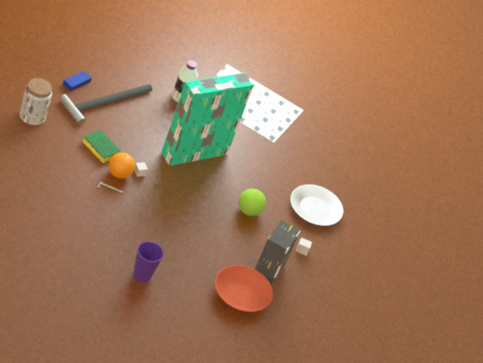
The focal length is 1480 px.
depth to the plate at <316, 205>: 451 cm
real distance the bottle at <183, 76> to the plate at <316, 205>: 58 cm
nearest pick (the cup at <147, 261>, the point at <204, 34>): The cup at <147, 261>
